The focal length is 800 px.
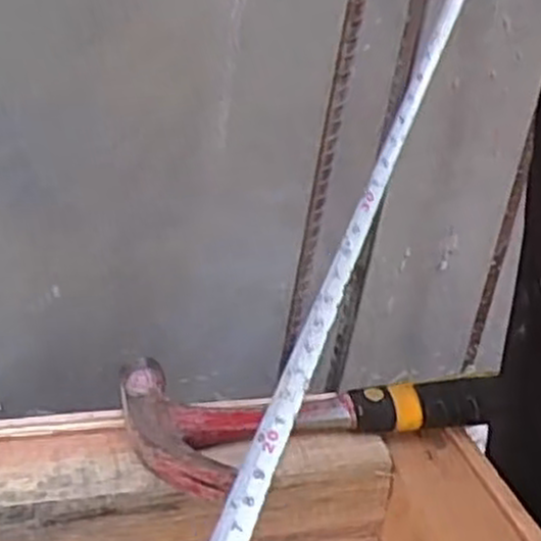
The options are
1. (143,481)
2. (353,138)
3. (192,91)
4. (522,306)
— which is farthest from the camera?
(353,138)

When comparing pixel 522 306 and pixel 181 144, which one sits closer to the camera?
pixel 522 306

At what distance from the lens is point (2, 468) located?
1.304 feet

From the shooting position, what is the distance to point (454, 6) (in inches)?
13.37

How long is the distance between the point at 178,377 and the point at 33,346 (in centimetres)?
11.3

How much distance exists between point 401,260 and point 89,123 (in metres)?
0.27

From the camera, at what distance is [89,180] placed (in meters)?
0.53

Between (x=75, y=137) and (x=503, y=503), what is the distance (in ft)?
1.09

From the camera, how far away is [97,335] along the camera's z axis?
1.923 ft

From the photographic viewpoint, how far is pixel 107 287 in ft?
1.87

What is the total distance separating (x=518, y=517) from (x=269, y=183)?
0.899 feet

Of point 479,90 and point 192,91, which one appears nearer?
point 192,91

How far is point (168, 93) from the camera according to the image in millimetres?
514

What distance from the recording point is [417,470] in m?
0.44

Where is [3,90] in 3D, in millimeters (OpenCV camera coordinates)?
(-161, -108, 479)

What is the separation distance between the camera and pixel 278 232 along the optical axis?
59.1 cm

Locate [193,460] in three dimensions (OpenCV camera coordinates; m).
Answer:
(-0.038, 0.093, 0.392)

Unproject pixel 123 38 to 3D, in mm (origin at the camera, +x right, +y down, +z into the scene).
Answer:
(-90, -142, 488)

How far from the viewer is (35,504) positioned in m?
0.38

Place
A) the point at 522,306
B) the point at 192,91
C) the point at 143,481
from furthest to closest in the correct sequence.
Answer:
the point at 192,91, the point at 522,306, the point at 143,481

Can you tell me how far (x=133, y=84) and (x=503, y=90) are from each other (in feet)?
0.91

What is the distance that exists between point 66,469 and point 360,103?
32.2 centimetres

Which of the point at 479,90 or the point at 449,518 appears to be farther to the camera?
the point at 479,90
